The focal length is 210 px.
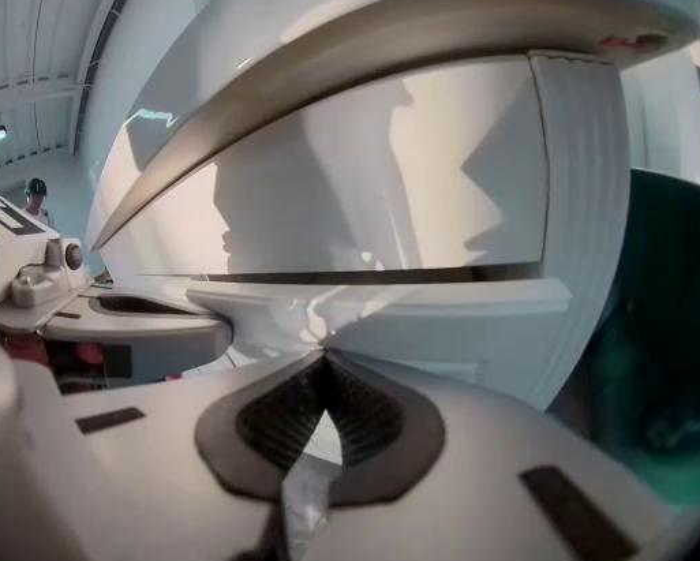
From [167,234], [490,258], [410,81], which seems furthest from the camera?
[167,234]

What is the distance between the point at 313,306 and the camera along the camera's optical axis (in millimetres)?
106

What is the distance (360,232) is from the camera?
0.324ft

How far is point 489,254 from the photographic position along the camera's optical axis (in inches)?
3.28

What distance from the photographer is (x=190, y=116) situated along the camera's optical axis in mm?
54

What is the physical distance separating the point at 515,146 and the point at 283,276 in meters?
0.140

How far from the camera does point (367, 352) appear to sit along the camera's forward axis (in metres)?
0.105

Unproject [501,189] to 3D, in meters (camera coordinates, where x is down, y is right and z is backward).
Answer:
(-0.035, 0.061, -0.068)

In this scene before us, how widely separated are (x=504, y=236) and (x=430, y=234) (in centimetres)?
3.3

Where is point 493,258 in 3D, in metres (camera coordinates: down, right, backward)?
(-0.008, 0.065, -0.084)

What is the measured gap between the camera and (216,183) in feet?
0.367

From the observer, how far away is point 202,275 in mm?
174

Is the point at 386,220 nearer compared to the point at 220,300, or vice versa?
the point at 386,220

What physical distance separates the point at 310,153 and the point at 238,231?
0.077 meters

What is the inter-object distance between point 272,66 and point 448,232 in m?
0.093

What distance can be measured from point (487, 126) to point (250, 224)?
135mm

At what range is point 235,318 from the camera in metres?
0.129

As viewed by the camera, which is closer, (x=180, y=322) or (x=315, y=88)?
(x=315, y=88)

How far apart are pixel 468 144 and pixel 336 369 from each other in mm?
115

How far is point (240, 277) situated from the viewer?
0.497 ft

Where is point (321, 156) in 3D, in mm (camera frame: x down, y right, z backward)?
(-57, -13, -84)

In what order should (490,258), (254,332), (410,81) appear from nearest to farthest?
(410,81), (490,258), (254,332)

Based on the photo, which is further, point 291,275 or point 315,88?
point 291,275
